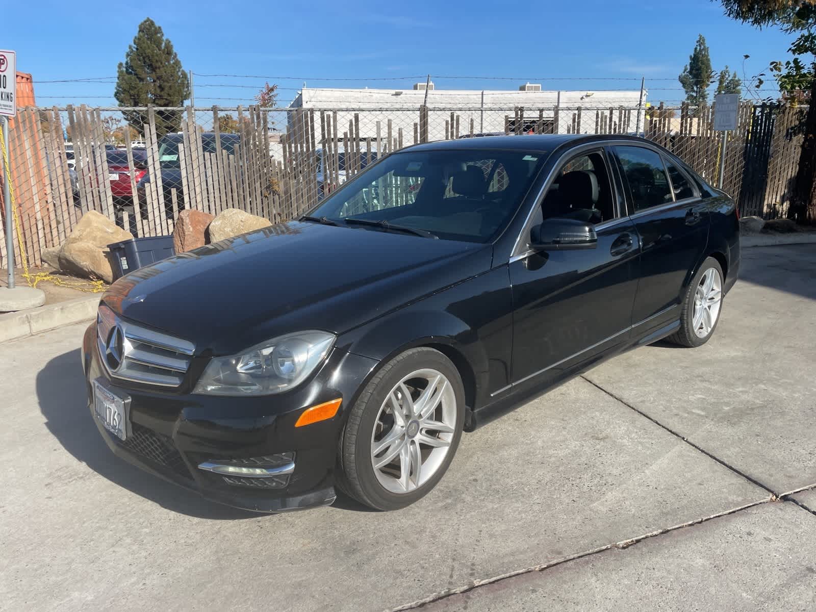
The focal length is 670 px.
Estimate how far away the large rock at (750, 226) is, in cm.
1057.0
